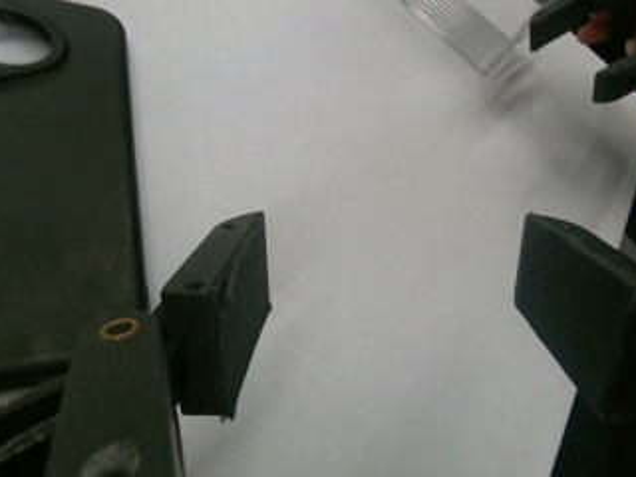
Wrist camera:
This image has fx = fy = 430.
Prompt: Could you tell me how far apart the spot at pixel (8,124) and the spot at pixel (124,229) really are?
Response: Approximately 5.5 centimetres.

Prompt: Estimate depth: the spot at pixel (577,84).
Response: Approximately 40.3 centimetres.

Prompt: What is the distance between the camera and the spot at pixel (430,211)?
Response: Approximately 23.6 centimetres.

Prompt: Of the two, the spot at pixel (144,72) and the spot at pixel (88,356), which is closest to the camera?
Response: The spot at pixel (88,356).

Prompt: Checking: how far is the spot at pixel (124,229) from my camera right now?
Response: Approximately 15.6 centimetres.

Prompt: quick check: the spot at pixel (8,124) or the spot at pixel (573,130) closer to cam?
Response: The spot at pixel (8,124).

